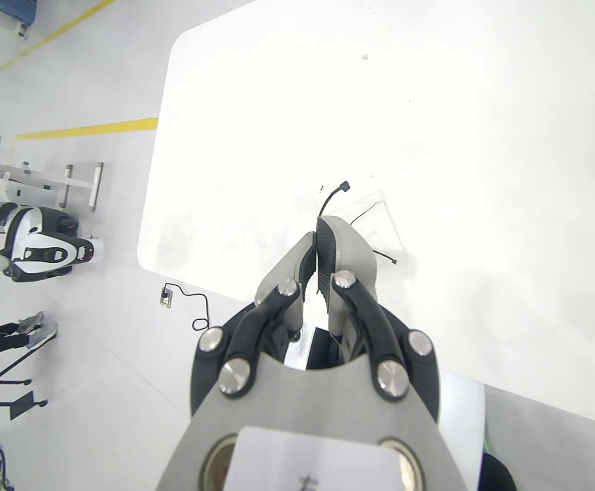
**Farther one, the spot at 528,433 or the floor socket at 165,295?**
floor socket at 165,295

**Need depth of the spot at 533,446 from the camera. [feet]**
2

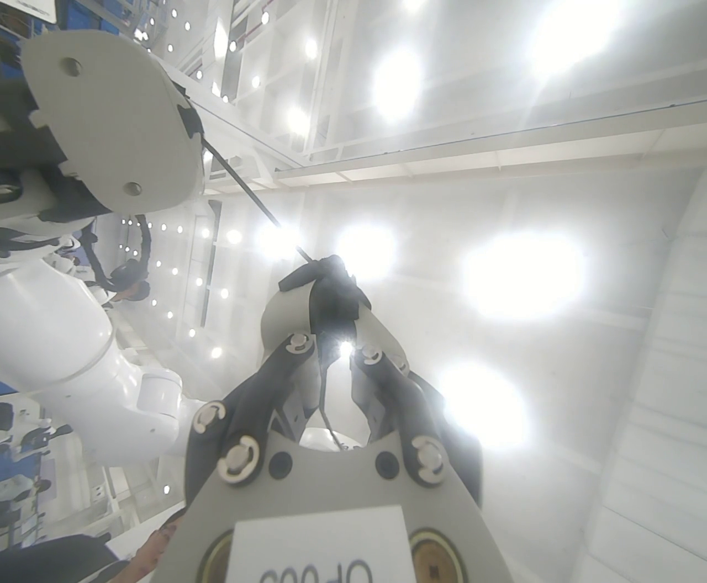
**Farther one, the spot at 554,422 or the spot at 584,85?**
spot at 554,422

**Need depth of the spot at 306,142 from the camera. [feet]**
16

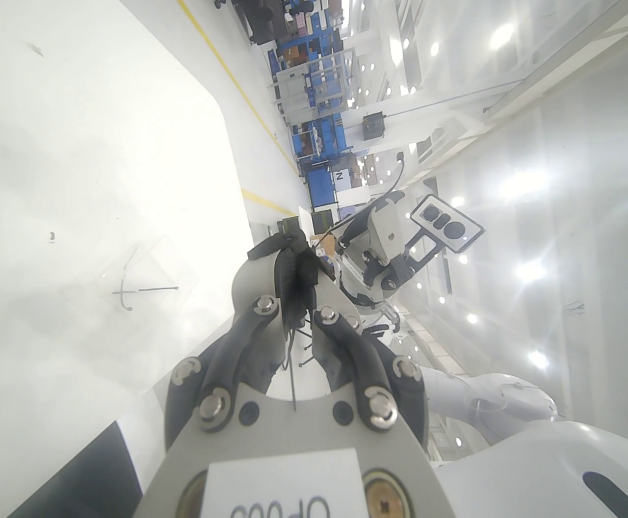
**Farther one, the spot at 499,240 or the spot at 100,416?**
spot at 499,240

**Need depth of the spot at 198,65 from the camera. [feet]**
6

